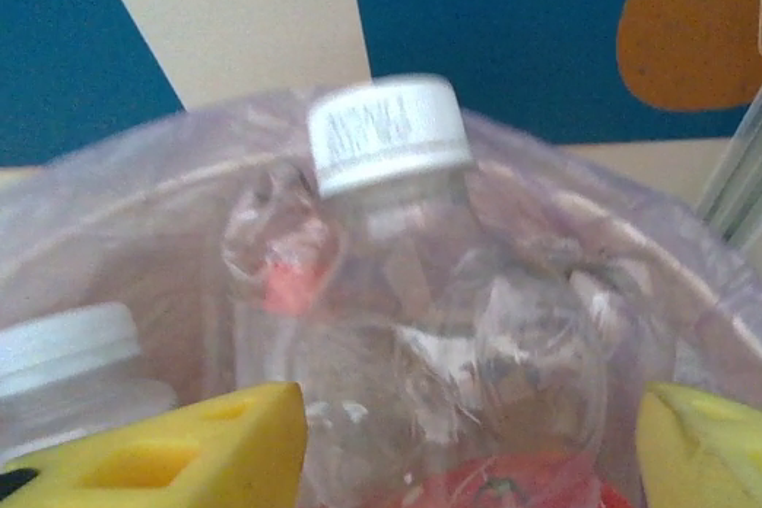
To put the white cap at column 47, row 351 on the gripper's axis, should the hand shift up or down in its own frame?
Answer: Down.
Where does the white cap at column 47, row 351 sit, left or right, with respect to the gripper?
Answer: Left.
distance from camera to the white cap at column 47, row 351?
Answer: 0.162 m.
